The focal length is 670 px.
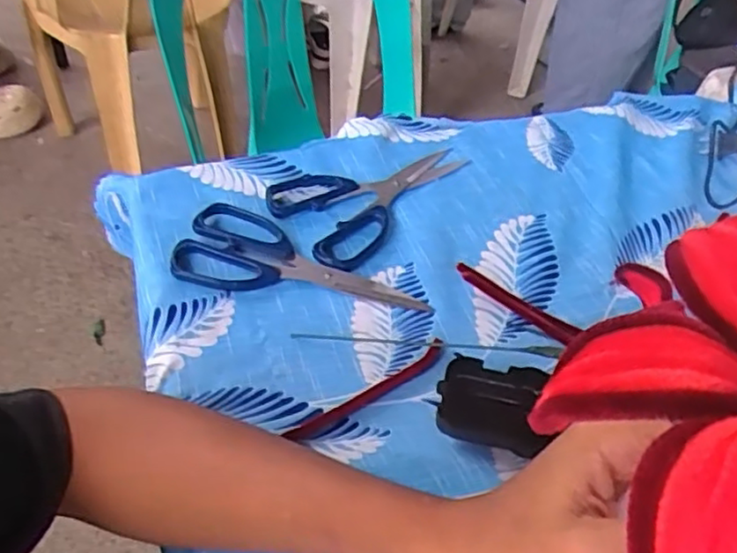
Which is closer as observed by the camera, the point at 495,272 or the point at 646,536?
the point at 646,536

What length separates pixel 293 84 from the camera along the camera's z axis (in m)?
1.03

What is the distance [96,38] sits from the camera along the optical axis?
1164 mm

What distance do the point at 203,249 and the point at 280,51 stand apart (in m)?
0.59

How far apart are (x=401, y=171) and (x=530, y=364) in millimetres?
218

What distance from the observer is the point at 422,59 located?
158.9 centimetres

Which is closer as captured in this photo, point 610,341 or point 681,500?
point 681,500

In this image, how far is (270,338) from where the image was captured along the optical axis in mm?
439

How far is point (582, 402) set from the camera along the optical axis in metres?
0.17

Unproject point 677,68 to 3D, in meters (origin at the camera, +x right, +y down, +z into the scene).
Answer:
(0.605, -0.408, 1.275)

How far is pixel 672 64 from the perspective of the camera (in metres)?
1.28

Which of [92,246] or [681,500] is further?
[92,246]

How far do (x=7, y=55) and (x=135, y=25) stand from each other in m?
0.69

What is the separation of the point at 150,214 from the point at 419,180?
0.701 ft

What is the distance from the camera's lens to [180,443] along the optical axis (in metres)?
0.32

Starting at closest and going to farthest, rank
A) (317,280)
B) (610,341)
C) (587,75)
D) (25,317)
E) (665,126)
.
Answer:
(610,341) < (317,280) < (665,126) < (25,317) < (587,75)

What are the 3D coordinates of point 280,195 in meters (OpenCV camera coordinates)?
(-0.068, -0.063, 0.523)

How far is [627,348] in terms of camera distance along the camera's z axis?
17.0 centimetres

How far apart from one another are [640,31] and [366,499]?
4.345ft

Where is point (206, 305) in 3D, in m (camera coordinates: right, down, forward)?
(-0.108, 0.020, 0.452)

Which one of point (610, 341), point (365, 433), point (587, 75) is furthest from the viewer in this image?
point (587, 75)

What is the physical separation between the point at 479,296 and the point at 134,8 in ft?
2.89

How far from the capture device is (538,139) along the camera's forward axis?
0.60 metres
